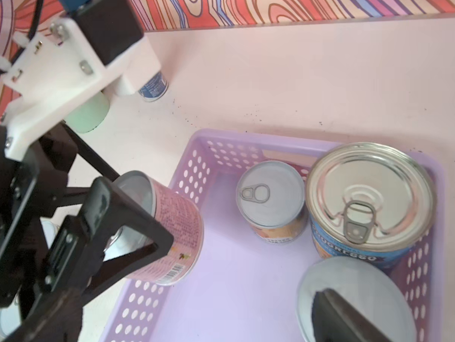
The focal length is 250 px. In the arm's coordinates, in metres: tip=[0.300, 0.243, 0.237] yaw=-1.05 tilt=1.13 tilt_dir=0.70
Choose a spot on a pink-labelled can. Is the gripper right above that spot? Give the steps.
Pink-labelled can: at (169, 206)
Going straight down, the gripper lands at: (279, 339)
Error right in the picture ≈ -0.055 m
Error up in the picture ≈ 0.077 m
Picture right, in the arm's axes = (cos(yaw), sin(yaw)) = (cos(-1.05), sin(-1.05)) = (0.498, -0.867)
Picture up, in the arm's axes = (-sin(yaw), cos(yaw)) = (0.867, 0.498)
Move = error right × picture right + error up × picture up = -0.055 × (0.498, -0.867) + 0.077 × (0.867, 0.498) = (0.039, 0.086) m
New position = tip + move = (0.300, 0.243) + (0.039, 0.086) = (0.339, 0.329) m
Length of the move = √(0.039² + 0.086²) = 0.094 m
Lined up (within 0.02 m)? 0.094 ≥ 0.02, so no
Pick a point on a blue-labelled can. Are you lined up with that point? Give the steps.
Blue-labelled can: at (370, 191)
Going straight down, the gripper lands at: (279, 339)
Error right in the picture ≈ 0.100 m
Error up in the picture ≈ 0.086 m
Picture right, in the arm's axes = (cos(yaw), sin(yaw)) = (cos(-1.05), sin(-1.05)) = (0.498, -0.867)
Picture up, in the arm's axes = (-sin(yaw), cos(yaw)) = (0.867, 0.498)
Move = error right × picture right + error up × picture up = 0.100 × (0.498, -0.867) + 0.086 × (0.867, 0.498) = (0.124, -0.044) m
New position = tip + move = (0.300, 0.243) + (0.124, -0.044) = (0.424, 0.199) m
Length of the move = √(0.124² + (-0.044)²) = 0.132 m
Lined up (within 0.02 m)? 0.132 ≥ 0.02, so no
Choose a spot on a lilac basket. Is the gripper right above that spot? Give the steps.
Lilac basket: at (209, 331)
Going straight down, the gripper lands at: (279, 339)
Error right in the picture ≈ -0.079 m
Error up in the picture ≈ 0.009 m
Picture right, in the arm's axes = (cos(yaw), sin(yaw)) = (cos(-1.05), sin(-1.05)) = (0.498, -0.867)
Picture up, in the arm's axes = (-sin(yaw), cos(yaw)) = (0.867, 0.498)
Move = error right × picture right + error up × picture up = -0.079 × (0.498, -0.867) + 0.009 × (0.867, 0.498) = (-0.032, 0.073) m
New position = tip + move = (0.300, 0.243) + (-0.032, 0.073) = (0.268, 0.316) m
Length of the move = √((-0.032)² + 0.073²) = 0.080 m
Lined up (within 0.02 m)? 0.080 ≥ 0.02, so no
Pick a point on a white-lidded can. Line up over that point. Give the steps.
White-lidded can: at (269, 189)
Going straight down, the gripper lands at: (279, 339)
Error right in the picture ≈ 0.019 m (measured in the arm's xy plane; from this camera angle, the point appears left of the landing spot)
Error up in the picture ≈ 0.130 m
Picture right, in the arm's axes = (cos(yaw), sin(yaw)) = (cos(-1.05), sin(-1.05)) = (0.498, -0.867)
Picture up, in the arm's axes = (-sin(yaw), cos(yaw)) = (0.867, 0.498)
Move = error right × picture right + error up × picture up = 0.019 × (0.498, -0.867) + 0.130 × (0.867, 0.498) = (0.122, 0.048) m
New position = tip + move = (0.300, 0.243) + (0.122, 0.048) = (0.422, 0.291) m
Length of the move = √(0.122² + 0.048²) = 0.131 m
Lined up already (within 0.02 m)? 0.131 ≥ 0.02, so no
